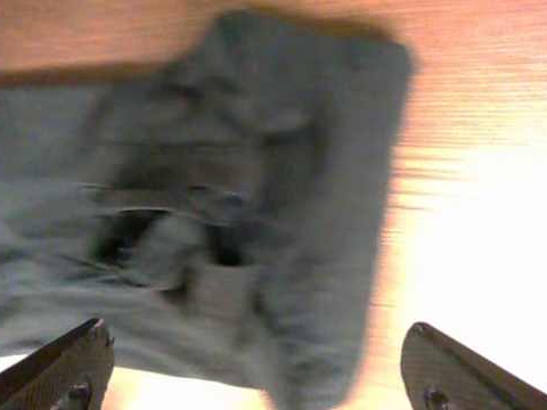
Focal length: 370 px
5.5 inches — is the surface at (373, 125) closer than that to the camera? Reply YES or NO. NO
If I'm looking through this camera, how far away is the surface at (251, 180) in inches? No need to be exact. 9 inches
Using depth, how far is the surface at (373, 125) from the surface at (416, 309) in inches? No need to be exact. 5 inches
the depth at the surface at (90, 42) in inches? No need to be exact. 9 inches
Please tell me the depth of the surface at (416, 309) as seen from the camera. Give it in inches. No need to be exact. 9 inches
What depth does the camera see the surface at (94, 17) at in inches? No need to be exact. 9 inches
